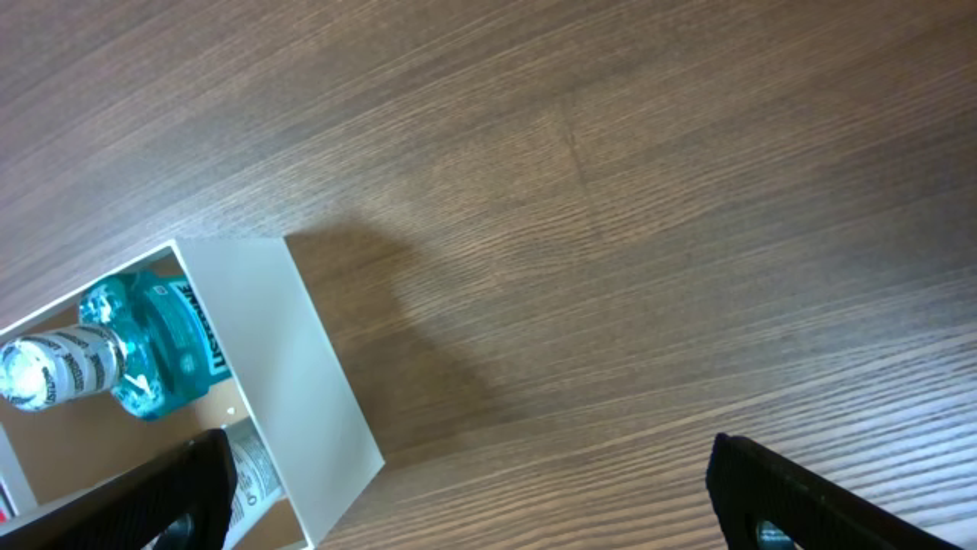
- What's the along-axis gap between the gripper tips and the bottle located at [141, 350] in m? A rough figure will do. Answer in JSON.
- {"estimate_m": 0.13}
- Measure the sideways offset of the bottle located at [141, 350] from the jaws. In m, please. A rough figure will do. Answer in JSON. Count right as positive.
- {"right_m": -0.16}
